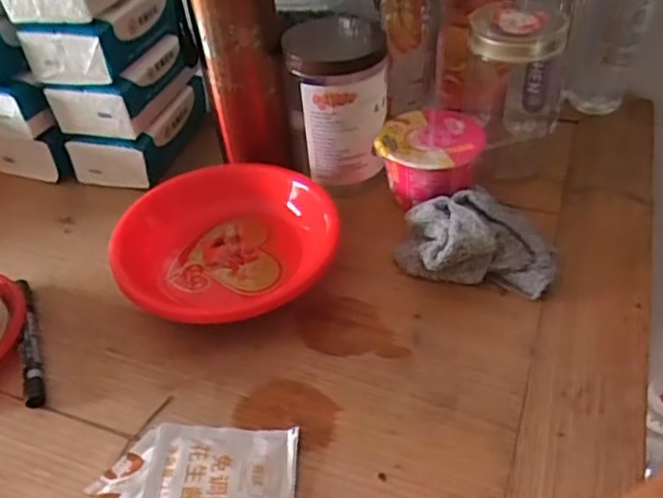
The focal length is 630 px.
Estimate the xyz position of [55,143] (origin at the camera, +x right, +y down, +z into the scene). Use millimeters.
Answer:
(-286, -109, 652)

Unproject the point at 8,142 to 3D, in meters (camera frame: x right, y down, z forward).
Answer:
(-0.339, -0.113, 0.663)

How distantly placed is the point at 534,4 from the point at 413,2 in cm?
11.1

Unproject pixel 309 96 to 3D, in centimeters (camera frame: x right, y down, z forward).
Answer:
(-1.9, -13.7, 56.2)

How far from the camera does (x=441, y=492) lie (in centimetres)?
41.2

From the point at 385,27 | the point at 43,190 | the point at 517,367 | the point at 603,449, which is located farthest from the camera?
the point at 43,190

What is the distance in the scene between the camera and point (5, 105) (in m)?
0.616

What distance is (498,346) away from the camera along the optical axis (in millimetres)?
492

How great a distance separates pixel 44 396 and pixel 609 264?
470 millimetres

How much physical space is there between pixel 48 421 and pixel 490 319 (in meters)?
0.346

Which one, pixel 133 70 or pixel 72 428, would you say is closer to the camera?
pixel 72 428

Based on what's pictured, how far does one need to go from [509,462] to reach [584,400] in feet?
0.242

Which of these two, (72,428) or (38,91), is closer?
(72,428)

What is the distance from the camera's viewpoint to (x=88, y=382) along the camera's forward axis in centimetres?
49.3

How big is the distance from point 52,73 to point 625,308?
55.8 centimetres

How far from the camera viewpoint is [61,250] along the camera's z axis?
1.983 ft

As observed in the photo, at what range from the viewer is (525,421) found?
0.442m

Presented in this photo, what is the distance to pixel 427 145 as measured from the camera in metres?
0.581

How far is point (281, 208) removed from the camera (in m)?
0.586

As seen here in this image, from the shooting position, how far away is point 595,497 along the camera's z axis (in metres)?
0.403

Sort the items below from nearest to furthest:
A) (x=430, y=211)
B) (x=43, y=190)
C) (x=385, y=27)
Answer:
(x=430, y=211)
(x=385, y=27)
(x=43, y=190)

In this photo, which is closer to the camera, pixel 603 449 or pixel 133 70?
pixel 603 449

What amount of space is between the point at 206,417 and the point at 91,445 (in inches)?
3.18
